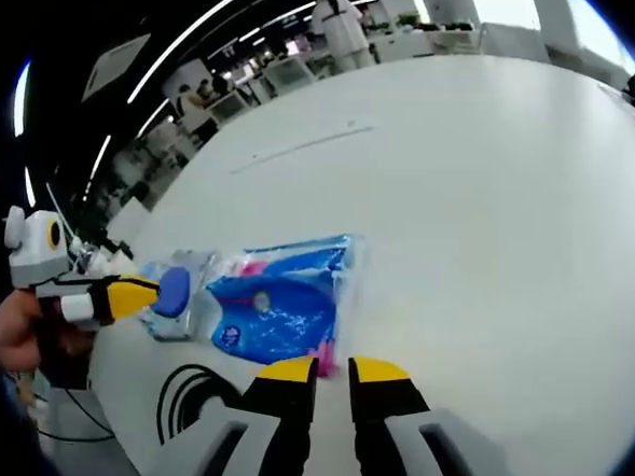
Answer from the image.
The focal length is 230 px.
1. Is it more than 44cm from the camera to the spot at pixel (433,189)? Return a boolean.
False
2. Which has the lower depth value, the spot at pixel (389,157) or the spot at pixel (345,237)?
The spot at pixel (345,237).
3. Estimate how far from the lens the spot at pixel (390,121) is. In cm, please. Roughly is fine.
31cm.
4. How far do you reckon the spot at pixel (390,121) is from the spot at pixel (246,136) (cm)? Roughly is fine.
45cm.
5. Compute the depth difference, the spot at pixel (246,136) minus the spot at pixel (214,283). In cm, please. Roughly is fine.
42cm.
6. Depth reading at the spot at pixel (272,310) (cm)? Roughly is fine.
18cm.
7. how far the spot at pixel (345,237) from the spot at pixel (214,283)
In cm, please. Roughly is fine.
12cm.
